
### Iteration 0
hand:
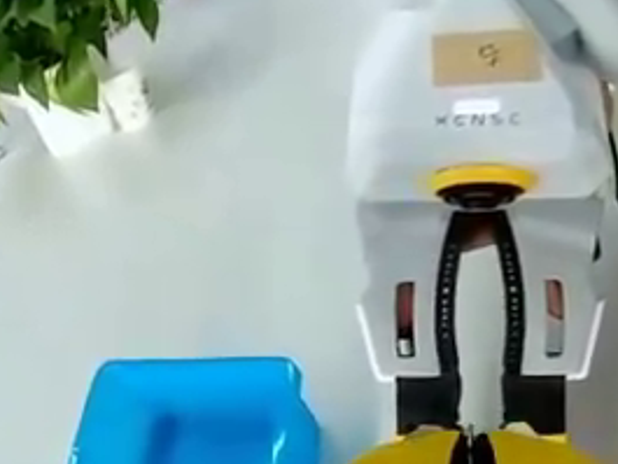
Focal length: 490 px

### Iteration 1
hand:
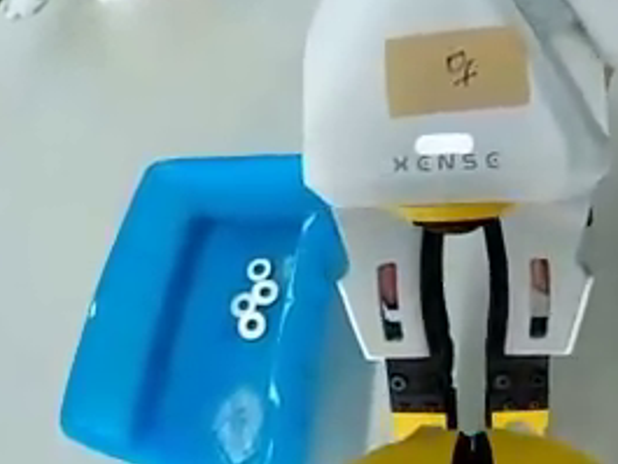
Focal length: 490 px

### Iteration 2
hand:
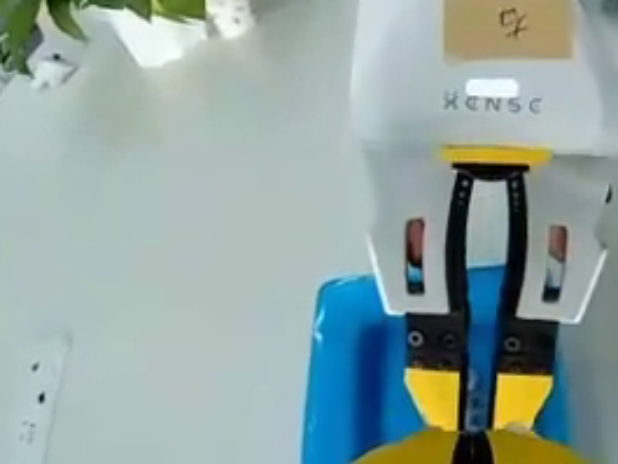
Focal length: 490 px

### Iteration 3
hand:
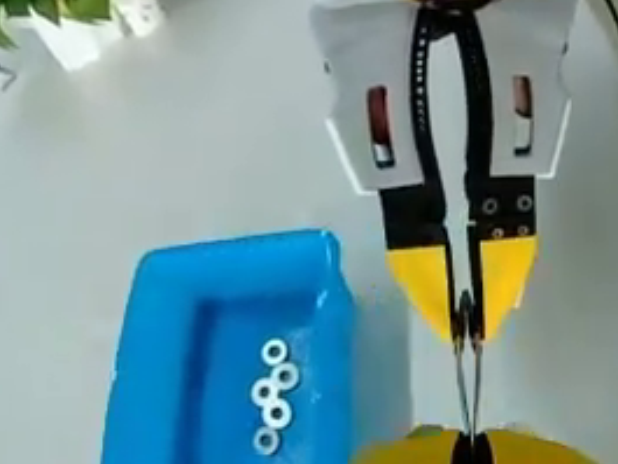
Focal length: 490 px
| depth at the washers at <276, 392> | 252 millimetres. |
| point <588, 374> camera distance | 200 millimetres. |
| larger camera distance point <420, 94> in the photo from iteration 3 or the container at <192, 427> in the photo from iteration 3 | The container at <192, 427> in the photo from iteration 3. |
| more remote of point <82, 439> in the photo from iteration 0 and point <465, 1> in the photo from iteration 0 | Point <82, 439> in the photo from iteration 0. |
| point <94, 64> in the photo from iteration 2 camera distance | 738 millimetres. |
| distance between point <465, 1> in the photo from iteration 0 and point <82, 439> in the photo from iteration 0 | 250 millimetres. |
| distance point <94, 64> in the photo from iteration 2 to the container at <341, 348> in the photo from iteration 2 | 693 millimetres. |
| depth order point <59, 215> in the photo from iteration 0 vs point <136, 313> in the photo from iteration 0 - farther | Point <59, 215> in the photo from iteration 0. |
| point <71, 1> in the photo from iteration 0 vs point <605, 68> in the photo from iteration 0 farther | Point <71, 1> in the photo from iteration 0. |
